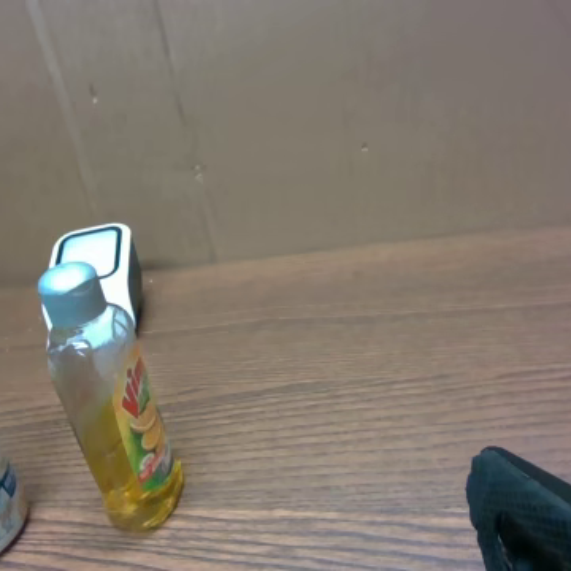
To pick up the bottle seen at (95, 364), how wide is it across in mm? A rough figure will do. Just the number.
46
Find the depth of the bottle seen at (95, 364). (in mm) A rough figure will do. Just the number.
262
